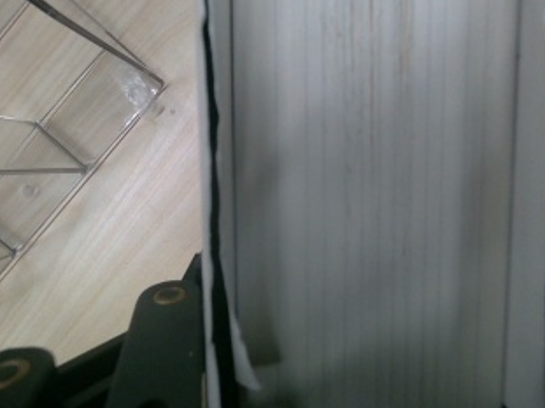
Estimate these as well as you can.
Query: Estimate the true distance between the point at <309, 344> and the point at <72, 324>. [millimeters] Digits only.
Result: 274
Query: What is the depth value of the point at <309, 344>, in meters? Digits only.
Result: 0.065
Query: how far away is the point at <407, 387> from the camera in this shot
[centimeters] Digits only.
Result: 6.3
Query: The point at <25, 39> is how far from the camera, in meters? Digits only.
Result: 0.260
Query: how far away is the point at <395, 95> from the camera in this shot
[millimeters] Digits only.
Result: 60
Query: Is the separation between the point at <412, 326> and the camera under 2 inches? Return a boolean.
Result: false
